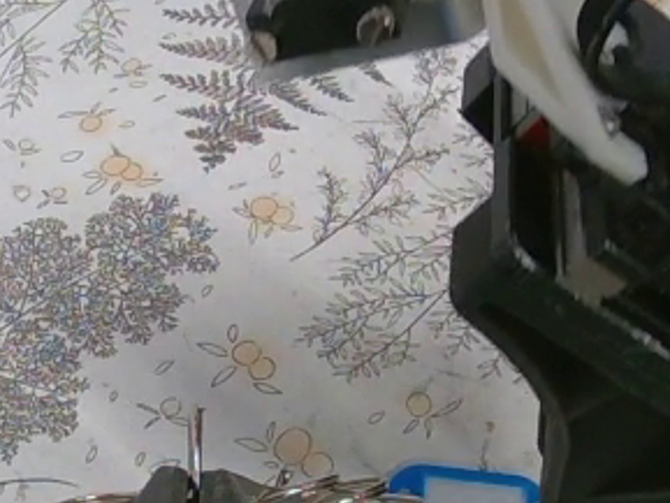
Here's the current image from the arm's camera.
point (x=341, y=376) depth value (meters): 0.294
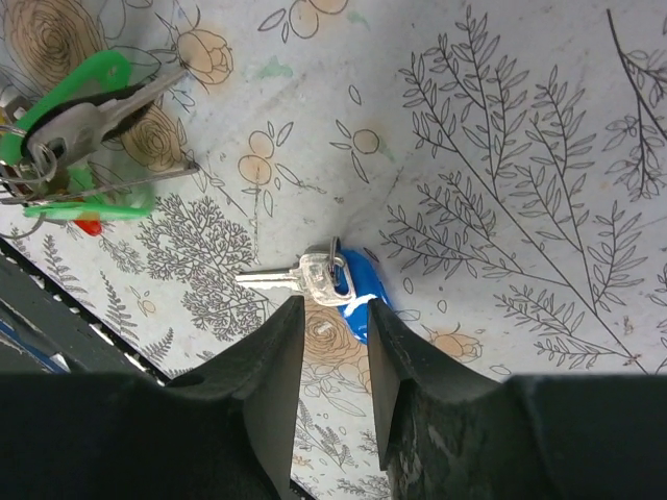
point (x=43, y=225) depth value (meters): 0.188
